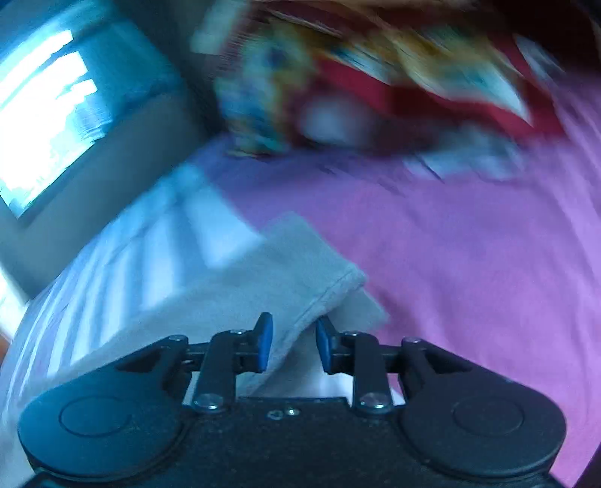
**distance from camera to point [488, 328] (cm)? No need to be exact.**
Depth: 12 centimetres.

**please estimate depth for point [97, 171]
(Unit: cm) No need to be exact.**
It's roughly 141 centimetres from the lens.

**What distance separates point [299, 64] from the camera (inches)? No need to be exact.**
It's roughly 12 inches from the lens.

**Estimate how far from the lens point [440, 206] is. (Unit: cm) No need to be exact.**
20 centimetres.

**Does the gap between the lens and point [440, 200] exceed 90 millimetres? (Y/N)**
Y

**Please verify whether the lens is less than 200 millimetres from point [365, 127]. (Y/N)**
N

